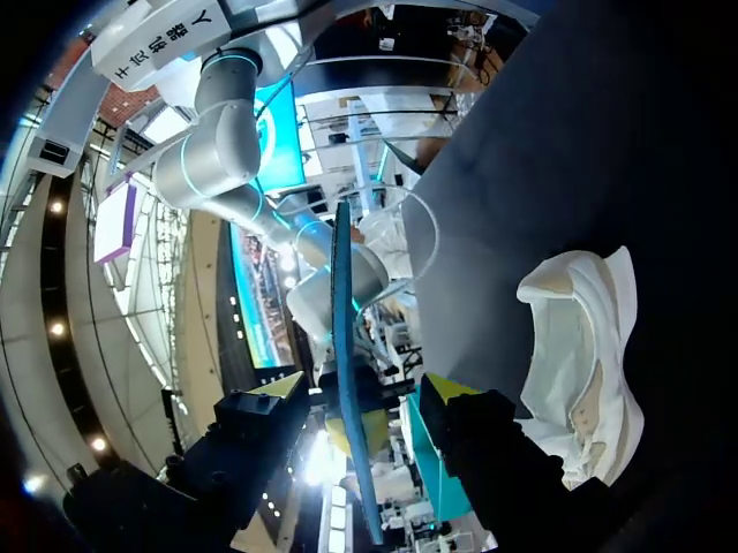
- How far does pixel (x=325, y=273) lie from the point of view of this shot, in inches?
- 16.0 inches
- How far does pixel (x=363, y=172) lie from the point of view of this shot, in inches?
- 83.0 inches
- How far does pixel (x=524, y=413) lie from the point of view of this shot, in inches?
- 12.2 inches
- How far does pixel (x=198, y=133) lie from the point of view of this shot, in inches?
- 9.6 inches
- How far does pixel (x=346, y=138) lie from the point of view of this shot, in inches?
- 122.2 inches
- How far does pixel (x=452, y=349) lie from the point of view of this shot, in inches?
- 26.0 inches
